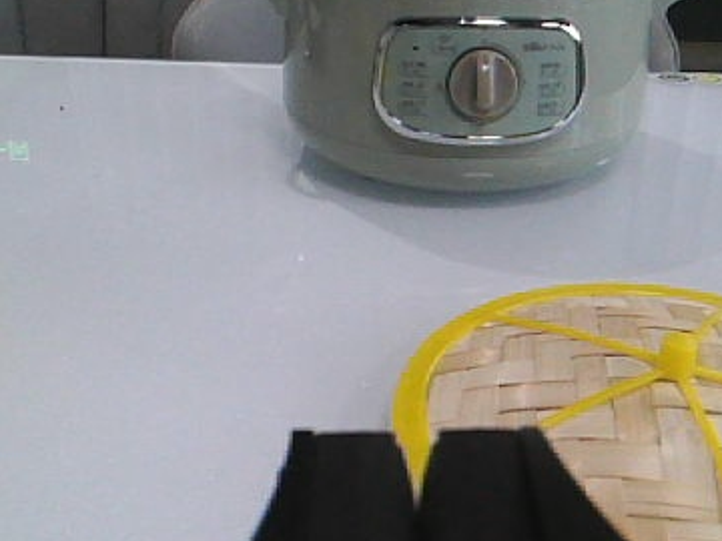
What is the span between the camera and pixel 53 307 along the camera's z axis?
19.96 inches

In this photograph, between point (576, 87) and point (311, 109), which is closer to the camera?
point (576, 87)

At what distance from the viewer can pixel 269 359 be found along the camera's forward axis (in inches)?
18.29

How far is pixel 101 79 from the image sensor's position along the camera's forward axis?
832 millimetres

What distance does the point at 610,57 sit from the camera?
580mm

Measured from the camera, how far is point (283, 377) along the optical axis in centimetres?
45.1

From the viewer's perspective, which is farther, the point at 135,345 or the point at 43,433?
the point at 135,345

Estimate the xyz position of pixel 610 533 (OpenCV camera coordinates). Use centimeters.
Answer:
(2.3, 2.4, 9.0)

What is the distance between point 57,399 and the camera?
438mm

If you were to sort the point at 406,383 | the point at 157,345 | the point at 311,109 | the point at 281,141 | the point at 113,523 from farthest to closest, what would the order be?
the point at 281,141, the point at 311,109, the point at 157,345, the point at 406,383, the point at 113,523

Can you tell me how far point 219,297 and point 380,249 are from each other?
100 millimetres

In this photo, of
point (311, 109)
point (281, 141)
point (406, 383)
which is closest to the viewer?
point (406, 383)

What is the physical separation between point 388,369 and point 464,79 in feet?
0.61

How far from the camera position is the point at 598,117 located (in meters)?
0.59

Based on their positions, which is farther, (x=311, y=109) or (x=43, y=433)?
(x=311, y=109)

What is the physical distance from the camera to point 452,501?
0.10 meters

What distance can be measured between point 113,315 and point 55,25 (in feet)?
3.84

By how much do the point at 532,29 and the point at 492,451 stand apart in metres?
0.47

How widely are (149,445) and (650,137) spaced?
0.47 meters

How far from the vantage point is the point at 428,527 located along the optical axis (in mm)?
98

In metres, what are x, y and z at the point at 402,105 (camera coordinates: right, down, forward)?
(0.024, -0.096, 0.567)

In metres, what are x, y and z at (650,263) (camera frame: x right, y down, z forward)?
(0.163, -0.004, 0.549)

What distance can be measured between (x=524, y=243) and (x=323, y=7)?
0.18 m
